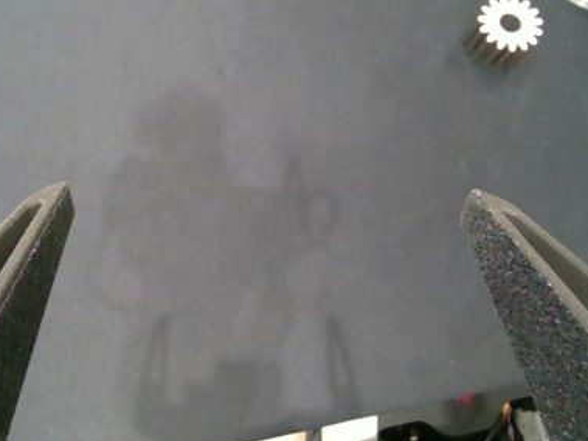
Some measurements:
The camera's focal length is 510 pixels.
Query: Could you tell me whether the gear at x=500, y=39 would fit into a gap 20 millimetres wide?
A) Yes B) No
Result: B
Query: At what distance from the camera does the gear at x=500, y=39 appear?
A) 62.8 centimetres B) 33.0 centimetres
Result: B
